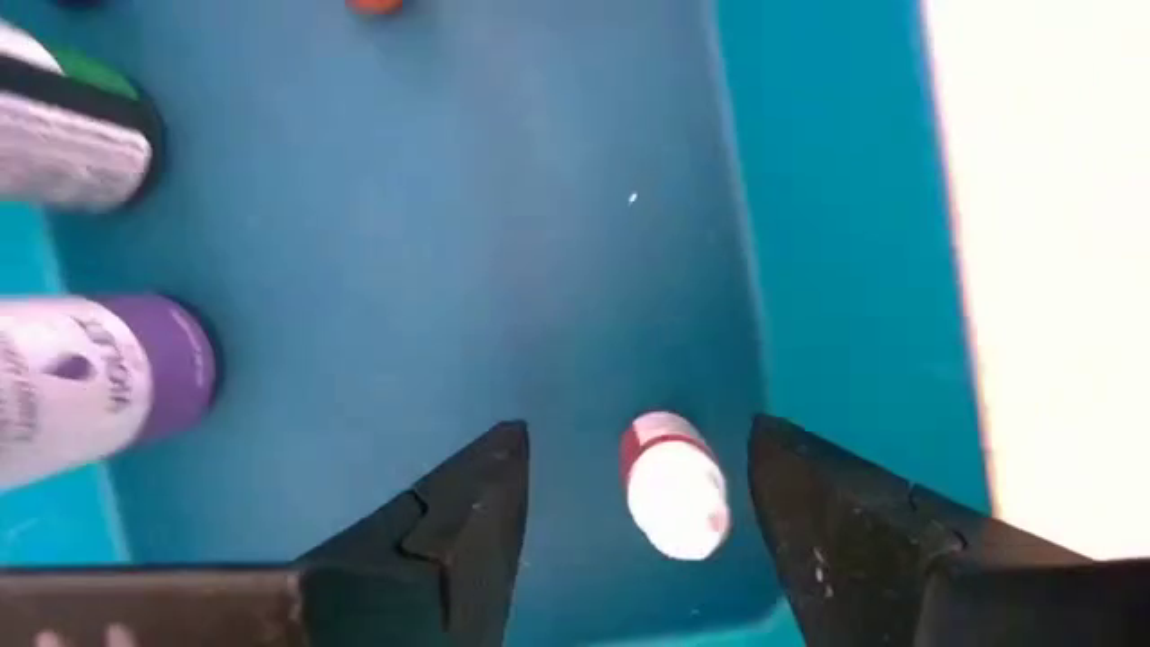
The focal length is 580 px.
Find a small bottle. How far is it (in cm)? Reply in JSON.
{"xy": [672, 475], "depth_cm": 9.9}
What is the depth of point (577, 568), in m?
0.142
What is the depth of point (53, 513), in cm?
14.7
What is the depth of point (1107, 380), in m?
0.132
